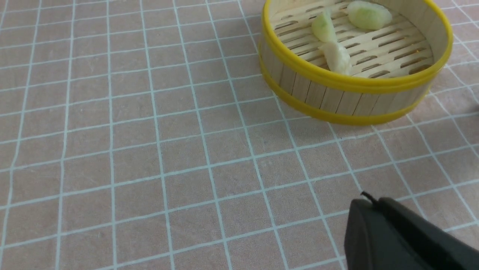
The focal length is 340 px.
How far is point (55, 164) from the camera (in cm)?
34.8
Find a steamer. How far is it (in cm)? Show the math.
Position in the image: (355, 101)
Edges: (259, 62), (446, 62)
Size in the image = 446 - 259 = 187 px
True size: about 20.4 cm
Depth = focal length * true size / size in the image = 340 * 20.4 / 187 = 37.1 cm
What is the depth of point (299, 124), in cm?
38.7
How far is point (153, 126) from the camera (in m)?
0.379
